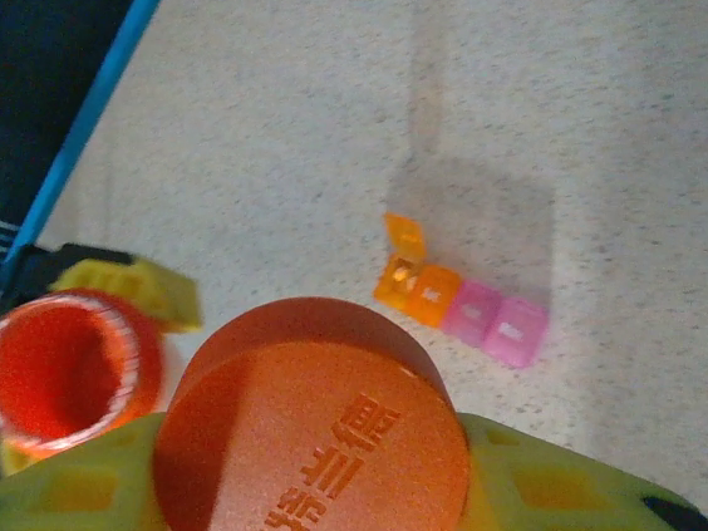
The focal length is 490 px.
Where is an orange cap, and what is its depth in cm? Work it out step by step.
Position in the image: (310, 439)
Opposite edges: (161, 428), (461, 428)
Span in the image = 461 − 161 = 300 px
Actual span ≈ 4.5 cm
Depth = focal length × actual span ÷ span in the image = 490 × 4.5 ÷ 300 = 7.3 cm
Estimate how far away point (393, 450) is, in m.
0.075
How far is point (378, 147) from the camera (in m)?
0.415
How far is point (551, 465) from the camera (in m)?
0.070
